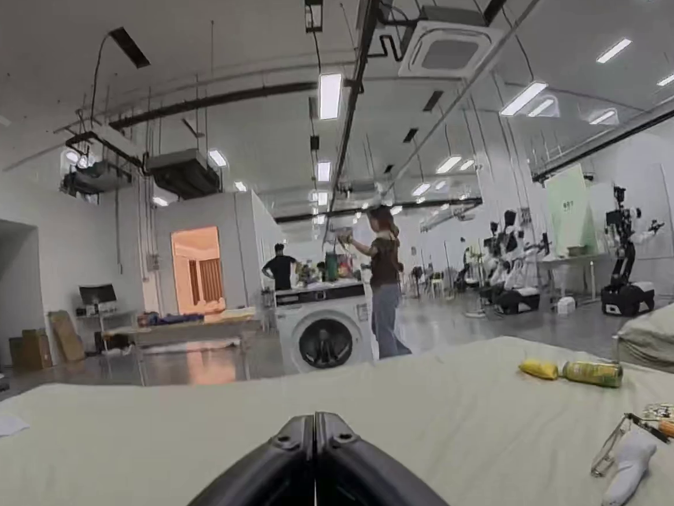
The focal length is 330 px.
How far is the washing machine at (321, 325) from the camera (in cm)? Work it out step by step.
True size ≈ 59.3 cm
Edges: (279, 331), (369, 320)
Apparent size = √((369 − 279)² + (331 − 320)²) = 91 px
Depth = focal length × true size / apparent size = 330 × 59.3 / 91 = 215.0 cm
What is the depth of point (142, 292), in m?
6.162
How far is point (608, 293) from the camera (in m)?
2.927
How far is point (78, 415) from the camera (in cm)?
77.0
